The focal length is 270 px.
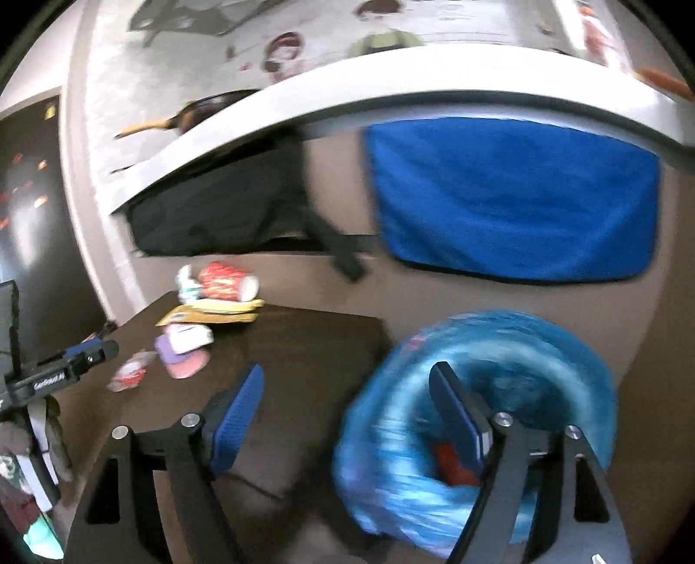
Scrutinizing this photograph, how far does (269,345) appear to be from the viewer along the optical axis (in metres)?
0.36

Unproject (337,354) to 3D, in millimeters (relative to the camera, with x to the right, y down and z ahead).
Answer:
(-10, 75, 326)

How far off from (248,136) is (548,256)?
0.40 meters

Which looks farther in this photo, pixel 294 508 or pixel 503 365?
pixel 503 365

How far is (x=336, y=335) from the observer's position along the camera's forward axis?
0.36m

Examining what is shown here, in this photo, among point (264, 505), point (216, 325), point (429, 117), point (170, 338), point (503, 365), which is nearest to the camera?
point (264, 505)

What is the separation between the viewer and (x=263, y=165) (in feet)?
1.07

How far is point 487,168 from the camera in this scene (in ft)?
0.69

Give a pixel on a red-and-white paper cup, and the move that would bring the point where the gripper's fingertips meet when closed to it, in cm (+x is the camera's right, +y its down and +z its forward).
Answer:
(226,282), offset (-20.2, -5.7, 29.0)

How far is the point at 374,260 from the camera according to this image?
0.33 metres

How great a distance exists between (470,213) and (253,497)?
33.4cm

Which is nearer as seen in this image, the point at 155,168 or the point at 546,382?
the point at 546,382

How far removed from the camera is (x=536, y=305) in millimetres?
260

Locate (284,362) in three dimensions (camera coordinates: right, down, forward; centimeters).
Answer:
(-7.7, 8.6, 32.1)

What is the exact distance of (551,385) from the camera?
225 millimetres

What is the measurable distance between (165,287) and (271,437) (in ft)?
2.13

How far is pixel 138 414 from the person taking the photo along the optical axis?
25.1cm

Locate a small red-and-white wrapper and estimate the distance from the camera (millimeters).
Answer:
(130,374), 306 millimeters

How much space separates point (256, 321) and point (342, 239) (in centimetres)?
20.4
